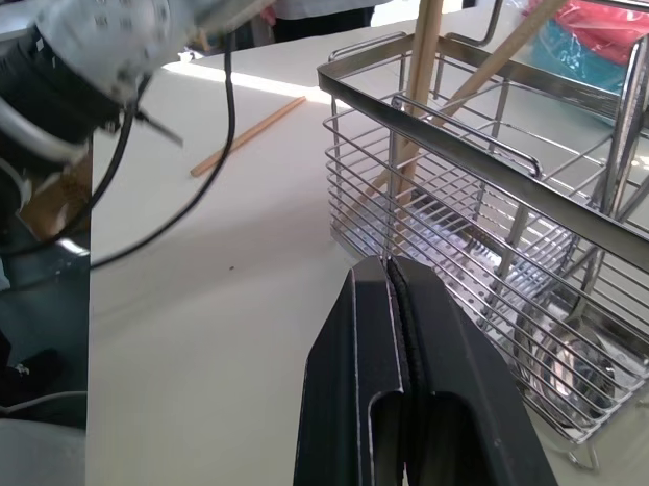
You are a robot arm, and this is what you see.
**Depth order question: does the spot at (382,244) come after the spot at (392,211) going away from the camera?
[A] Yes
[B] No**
[A] Yes

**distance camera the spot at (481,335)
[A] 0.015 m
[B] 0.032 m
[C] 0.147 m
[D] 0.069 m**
[D] 0.069 m

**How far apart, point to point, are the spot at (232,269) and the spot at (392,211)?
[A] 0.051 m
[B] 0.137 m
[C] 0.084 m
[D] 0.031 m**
[B] 0.137 m

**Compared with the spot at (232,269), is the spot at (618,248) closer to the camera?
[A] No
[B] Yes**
[B] Yes

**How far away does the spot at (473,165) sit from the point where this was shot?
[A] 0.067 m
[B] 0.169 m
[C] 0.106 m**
[B] 0.169 m

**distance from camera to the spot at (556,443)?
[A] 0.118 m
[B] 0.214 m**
[B] 0.214 m

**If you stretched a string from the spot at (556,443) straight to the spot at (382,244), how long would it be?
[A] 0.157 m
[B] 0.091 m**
[A] 0.157 m

